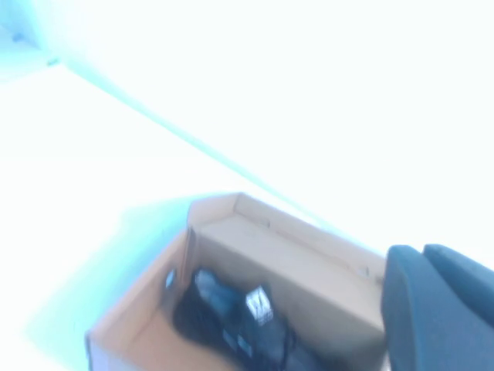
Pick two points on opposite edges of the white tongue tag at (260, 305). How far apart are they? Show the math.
True size ~ 2.9 cm
Edges: (250, 311), (269, 301)
Size in pixels = sqrt((269 - 250)**2 + (311 - 301)**2) = 21 px
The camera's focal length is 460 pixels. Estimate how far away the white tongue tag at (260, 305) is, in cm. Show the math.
Distance = focal length * true size / size in pixels = 460 * 2.9 / 21 = 63.5 cm
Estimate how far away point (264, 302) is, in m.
0.603
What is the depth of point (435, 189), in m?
0.684
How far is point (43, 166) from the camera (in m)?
0.884
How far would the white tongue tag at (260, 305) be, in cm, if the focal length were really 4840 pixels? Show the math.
Distance = focal length * true size / size in pixels = 4840 * 2.9 / 21 = 668.4 cm
